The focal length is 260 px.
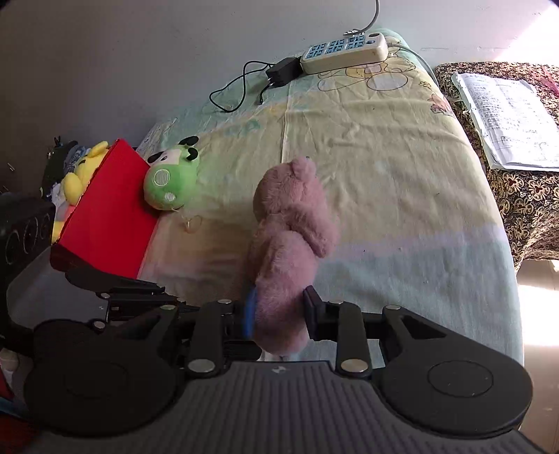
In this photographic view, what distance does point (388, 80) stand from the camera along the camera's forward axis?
1.075 ft

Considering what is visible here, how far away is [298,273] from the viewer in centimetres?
14.5

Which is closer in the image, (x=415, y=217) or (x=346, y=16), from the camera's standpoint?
(x=415, y=217)

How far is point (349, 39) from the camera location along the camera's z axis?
40.6 cm

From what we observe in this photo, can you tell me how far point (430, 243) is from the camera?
183 millimetres

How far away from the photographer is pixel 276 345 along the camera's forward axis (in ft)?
0.431

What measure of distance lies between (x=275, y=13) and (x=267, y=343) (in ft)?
2.222

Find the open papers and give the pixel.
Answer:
[507, 118]

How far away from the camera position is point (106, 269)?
0.287 m

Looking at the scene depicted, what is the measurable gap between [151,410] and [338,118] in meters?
0.355

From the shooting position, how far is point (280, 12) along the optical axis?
47.4 centimetres

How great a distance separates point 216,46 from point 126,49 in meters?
0.301

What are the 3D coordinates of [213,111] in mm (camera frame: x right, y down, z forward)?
(-153, -268, 552)

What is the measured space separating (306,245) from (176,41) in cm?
71.8

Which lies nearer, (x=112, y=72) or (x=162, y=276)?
(x=162, y=276)

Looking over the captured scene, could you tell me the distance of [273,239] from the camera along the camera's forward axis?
0.553 feet

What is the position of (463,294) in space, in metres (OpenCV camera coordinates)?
(0.132, 0.048, 0.149)

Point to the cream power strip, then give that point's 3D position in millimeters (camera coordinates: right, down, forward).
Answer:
(344,52), at (115, -312, 380)

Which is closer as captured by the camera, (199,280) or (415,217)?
(415,217)
